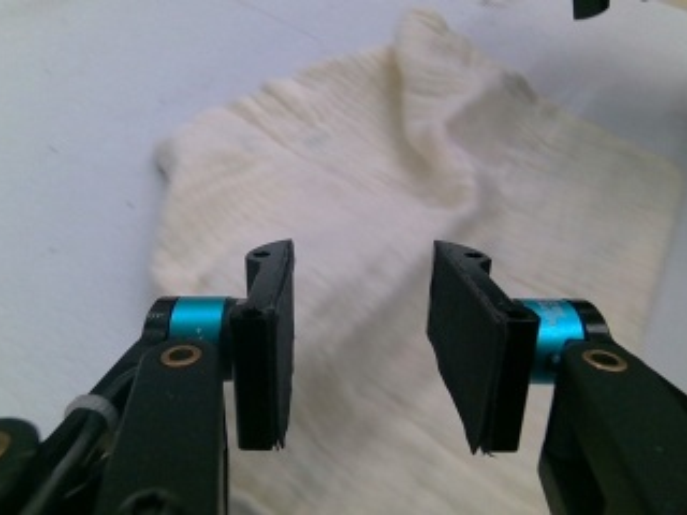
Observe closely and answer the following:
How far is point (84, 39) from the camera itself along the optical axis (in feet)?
0.942

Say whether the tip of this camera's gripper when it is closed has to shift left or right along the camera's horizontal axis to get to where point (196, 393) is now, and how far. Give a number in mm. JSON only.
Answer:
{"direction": "left", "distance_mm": 22}

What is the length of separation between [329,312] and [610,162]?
0.213 m

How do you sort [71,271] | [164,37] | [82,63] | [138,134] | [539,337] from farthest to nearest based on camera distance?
[164,37]
[82,63]
[138,134]
[71,271]
[539,337]

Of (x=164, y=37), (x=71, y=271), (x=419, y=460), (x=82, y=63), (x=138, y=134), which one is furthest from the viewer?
(x=164, y=37)

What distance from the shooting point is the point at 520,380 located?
0.076m

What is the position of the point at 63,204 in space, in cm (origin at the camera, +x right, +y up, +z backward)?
(-12.8, 2.4, -20.6)

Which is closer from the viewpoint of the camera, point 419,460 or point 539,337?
point 539,337

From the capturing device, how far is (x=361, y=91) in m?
0.298

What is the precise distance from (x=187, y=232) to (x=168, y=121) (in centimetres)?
8.2

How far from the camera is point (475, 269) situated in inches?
3.68

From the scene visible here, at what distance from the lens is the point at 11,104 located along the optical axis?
9.46 inches

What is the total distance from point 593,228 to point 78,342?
25.1 cm

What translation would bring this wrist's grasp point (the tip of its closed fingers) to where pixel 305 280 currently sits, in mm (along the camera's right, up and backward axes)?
(-20, -2, -89)

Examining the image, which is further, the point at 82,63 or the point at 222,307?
the point at 82,63

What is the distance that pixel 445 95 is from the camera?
1.014 feet

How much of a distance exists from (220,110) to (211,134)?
0.073 feet

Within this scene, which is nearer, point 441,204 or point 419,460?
point 419,460

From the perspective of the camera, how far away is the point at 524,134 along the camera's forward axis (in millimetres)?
298

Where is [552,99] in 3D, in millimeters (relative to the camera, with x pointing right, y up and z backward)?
(144, 109, -328)

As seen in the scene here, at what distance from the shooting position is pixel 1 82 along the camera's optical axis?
25.0 centimetres

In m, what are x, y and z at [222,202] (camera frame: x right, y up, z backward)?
(-0.059, 0.026, -0.222)

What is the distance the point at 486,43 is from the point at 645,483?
37.4cm

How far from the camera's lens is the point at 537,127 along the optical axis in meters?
0.304

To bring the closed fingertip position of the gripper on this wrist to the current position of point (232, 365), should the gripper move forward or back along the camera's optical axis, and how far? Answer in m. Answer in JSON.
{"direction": "back", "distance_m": 0.038}

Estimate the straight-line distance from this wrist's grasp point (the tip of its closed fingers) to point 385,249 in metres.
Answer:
0.108

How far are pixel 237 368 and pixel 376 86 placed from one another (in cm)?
26.5
